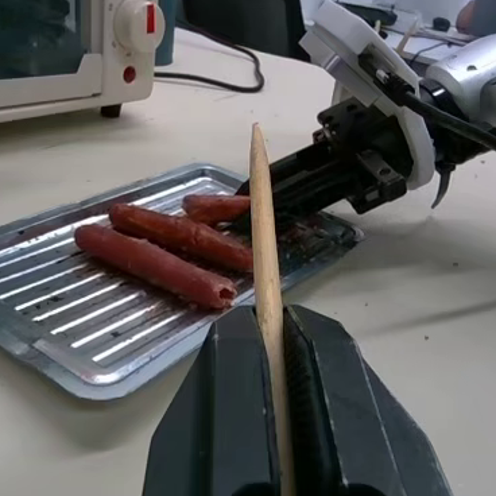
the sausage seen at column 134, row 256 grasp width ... 0.016 m.
